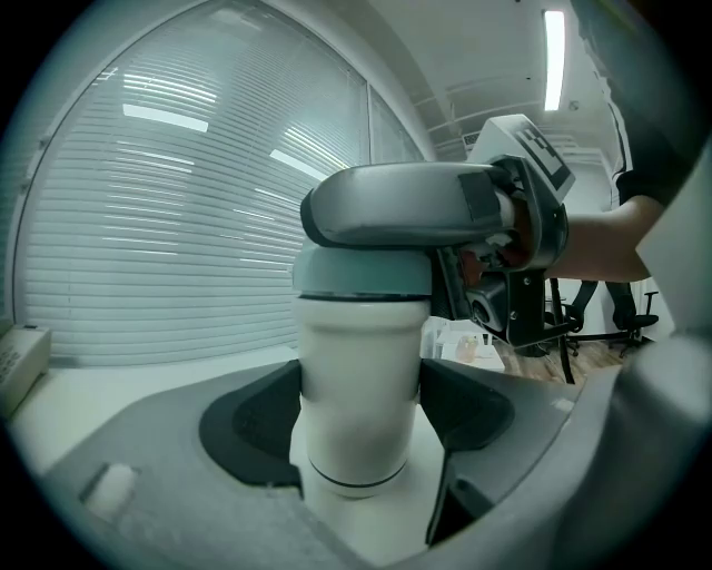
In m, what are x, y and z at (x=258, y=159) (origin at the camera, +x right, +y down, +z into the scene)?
(-0.279, -0.347, 0.371)

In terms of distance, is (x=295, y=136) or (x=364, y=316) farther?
(x=295, y=136)

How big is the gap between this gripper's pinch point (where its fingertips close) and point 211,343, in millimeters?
396

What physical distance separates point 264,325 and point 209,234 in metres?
0.262

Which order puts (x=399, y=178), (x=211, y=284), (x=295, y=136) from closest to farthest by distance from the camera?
1. (x=399, y=178)
2. (x=211, y=284)
3. (x=295, y=136)

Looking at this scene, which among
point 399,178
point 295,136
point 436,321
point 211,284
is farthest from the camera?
point 436,321

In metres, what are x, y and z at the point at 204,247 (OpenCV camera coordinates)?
(-0.340, -0.076, 0.291)

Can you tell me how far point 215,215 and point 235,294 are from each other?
0.194 meters

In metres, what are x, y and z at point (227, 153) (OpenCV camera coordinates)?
(-0.335, -0.333, 0.301)

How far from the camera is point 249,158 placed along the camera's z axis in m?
0.350

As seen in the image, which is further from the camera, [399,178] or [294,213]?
[294,213]

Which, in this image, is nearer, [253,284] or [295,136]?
[253,284]

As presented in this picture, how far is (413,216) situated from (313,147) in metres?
0.683

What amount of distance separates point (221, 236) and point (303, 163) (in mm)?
367

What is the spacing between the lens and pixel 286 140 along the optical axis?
42.9 cm

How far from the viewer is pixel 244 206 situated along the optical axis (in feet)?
1.175

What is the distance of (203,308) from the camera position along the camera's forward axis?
289mm

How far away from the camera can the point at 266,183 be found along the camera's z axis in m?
0.399

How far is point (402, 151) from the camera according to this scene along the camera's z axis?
1.168 meters

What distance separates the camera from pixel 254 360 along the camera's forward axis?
348 millimetres

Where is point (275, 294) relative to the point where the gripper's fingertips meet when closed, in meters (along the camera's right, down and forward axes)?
(-0.234, -0.019, 0.323)

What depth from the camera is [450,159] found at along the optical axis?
2315 mm

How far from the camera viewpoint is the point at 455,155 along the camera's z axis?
7.377 ft

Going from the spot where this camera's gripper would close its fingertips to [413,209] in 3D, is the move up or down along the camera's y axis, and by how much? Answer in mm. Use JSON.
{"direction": "up", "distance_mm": 81}

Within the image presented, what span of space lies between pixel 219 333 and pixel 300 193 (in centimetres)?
46.3

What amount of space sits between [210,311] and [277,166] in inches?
17.31

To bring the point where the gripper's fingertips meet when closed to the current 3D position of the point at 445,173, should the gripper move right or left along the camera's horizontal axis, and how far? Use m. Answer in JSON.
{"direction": "right", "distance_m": 0.029}
